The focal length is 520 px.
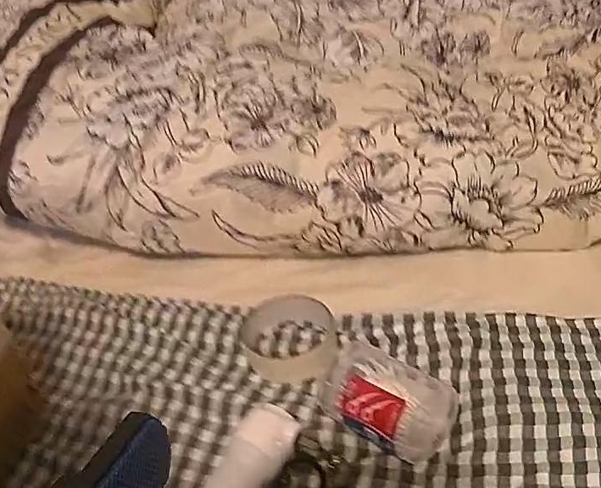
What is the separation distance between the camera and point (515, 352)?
403 millimetres

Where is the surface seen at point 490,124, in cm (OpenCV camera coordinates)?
(20.3, -13.2, 53.2)

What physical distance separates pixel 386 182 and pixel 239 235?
0.17m

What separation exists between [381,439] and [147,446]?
26.1 centimetres

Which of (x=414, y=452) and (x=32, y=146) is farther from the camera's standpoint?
(x=32, y=146)

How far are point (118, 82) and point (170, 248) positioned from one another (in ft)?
0.70

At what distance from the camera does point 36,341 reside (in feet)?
1.65

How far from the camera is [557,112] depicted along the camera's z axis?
52.3cm

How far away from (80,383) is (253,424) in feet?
0.68

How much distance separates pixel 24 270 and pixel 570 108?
719 millimetres

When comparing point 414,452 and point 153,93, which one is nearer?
point 414,452

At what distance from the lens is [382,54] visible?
658mm

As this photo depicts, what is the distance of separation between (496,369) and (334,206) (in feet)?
0.76

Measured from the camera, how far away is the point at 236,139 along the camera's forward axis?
1.807ft

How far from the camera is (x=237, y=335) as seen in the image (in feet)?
1.60

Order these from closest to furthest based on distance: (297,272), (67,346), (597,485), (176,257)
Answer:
(597,485)
(67,346)
(297,272)
(176,257)

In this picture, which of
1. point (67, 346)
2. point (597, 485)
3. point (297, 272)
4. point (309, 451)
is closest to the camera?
point (597, 485)

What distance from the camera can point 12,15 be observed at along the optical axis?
2.510 ft

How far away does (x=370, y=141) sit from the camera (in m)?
0.54

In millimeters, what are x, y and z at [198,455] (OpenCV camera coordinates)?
(-83, 160, 377)

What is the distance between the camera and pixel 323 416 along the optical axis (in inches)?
15.45

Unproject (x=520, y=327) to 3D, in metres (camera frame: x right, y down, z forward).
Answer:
(0.191, 0.073, 0.425)

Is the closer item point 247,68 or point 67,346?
point 67,346
